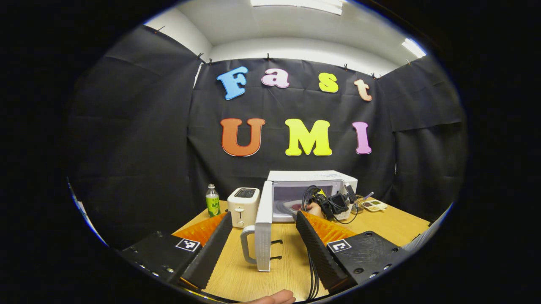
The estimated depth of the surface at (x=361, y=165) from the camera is 33.3 inches.
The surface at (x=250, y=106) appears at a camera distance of 36.0 inches.
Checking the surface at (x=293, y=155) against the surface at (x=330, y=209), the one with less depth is the surface at (x=330, y=209).
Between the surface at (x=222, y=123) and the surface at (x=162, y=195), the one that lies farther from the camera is the surface at (x=222, y=123).
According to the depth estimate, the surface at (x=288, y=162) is 35.3 inches from the camera.
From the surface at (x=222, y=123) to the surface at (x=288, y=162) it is 21.6 inches.
